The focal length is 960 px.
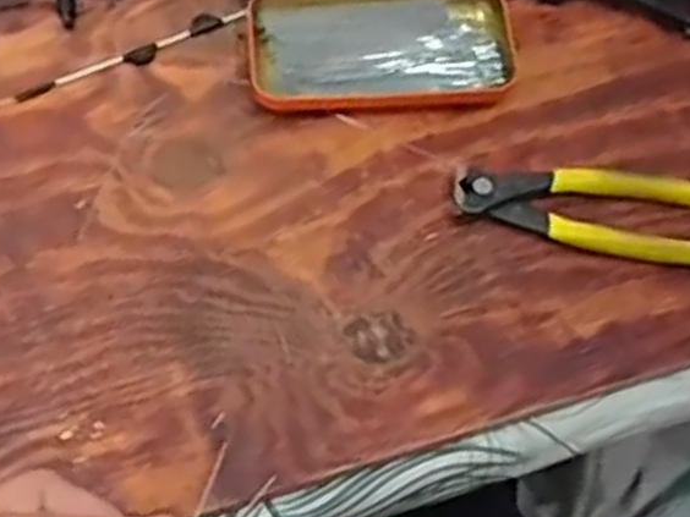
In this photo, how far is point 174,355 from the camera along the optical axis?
1.512 ft

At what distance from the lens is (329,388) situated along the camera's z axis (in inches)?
17.95

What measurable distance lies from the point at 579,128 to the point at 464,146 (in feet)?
0.23

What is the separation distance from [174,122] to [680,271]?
0.28 meters

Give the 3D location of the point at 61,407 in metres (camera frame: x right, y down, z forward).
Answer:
(-0.132, 0.070, 0.444)

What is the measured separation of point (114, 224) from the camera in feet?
1.61

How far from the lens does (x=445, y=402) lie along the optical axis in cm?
45.5

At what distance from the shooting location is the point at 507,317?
48.4 cm

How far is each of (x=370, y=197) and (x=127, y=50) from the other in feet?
0.55

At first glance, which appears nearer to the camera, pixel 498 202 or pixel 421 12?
pixel 498 202

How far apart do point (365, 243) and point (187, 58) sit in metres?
0.15

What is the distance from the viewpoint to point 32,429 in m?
0.44

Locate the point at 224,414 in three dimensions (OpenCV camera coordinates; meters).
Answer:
(-0.057, 0.074, 0.448)

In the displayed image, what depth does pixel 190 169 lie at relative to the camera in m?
0.51

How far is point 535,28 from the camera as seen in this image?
569mm

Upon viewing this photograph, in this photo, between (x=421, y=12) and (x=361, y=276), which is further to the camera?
(x=421, y=12)

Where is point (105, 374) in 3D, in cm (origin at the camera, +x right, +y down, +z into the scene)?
(-11.3, 5.5, 45.1)

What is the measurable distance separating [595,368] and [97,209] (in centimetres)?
26.5

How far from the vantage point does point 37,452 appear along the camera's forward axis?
43.4 cm

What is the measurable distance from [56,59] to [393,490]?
30.0 cm

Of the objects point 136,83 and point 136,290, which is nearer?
point 136,290
